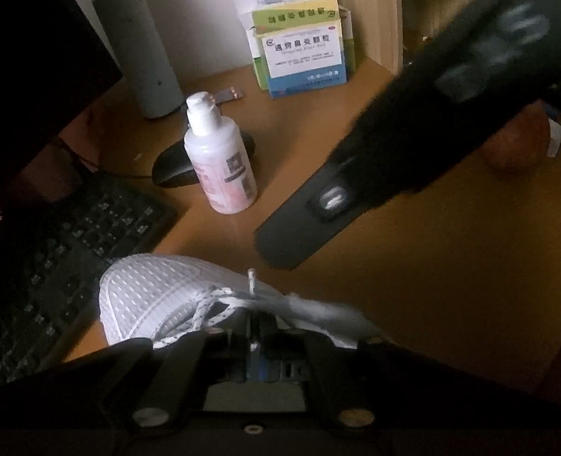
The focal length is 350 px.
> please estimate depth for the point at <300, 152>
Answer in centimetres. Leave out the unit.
34.1
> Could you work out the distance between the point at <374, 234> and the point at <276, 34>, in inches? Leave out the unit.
9.7
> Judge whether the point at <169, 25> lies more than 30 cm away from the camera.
Yes
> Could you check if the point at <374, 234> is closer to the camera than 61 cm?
Yes
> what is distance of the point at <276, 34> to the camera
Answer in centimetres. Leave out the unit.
34.8
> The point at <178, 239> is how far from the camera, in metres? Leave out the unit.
0.294
